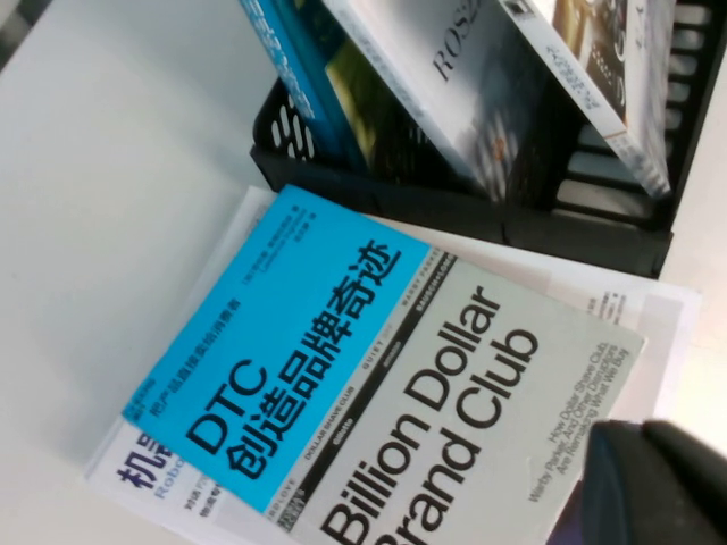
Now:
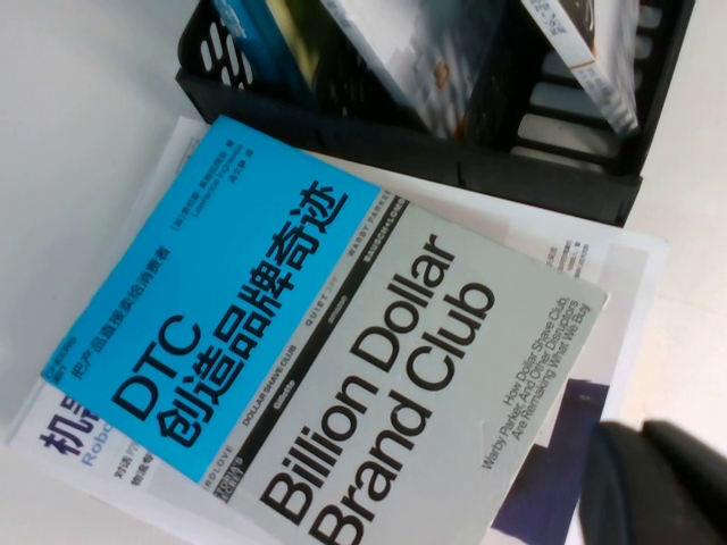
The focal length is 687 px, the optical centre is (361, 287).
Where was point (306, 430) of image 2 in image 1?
[363, 464]
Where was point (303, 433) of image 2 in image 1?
[360, 467]
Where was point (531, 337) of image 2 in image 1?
[573, 379]
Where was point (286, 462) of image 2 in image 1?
[345, 494]
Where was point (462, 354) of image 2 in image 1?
[509, 395]
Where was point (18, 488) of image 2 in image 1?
[93, 524]
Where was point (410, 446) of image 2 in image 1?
[460, 480]
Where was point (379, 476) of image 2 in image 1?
[432, 507]
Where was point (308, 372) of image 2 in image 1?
[365, 411]
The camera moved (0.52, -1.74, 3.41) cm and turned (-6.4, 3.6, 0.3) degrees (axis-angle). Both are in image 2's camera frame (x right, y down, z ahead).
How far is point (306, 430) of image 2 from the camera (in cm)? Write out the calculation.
In image 1: (363, 464)
Lens distortion: small
Corrected for the turn = (363, 464) rotated by (6.4, -3.6, -0.3) degrees = (321, 384)
Shift in y = 384 - 430 = -46 px
Pixels from centre = 384 - 287 = 97 px
Depth = (focal length * move down - pixels from centre * move ahead) / shift = (687 * (-1.74) - 97 * 3.41) / (-46) = (-1195.38 - 330.77) / (-46) = -1526.15 / (-46) = 33.2 cm
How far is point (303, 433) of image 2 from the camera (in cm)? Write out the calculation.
In image 1: (360, 467)
Lens distortion: small
Corrected for the turn = (360, 467) rotated by (6.4, -3.6, -0.3) degrees = (318, 387)
Shift in y = 387 - 433 = -46 px
Pixels from centre = 387 - 287 = 100 px
Depth = (focal length * move down - pixels from centre * move ahead) / shift = (687 * (-1.74) - 100 * 3.41) / (-46) = (-1195.38 - 341) / (-46) = -1536.38 / (-46) = 33.4 cm
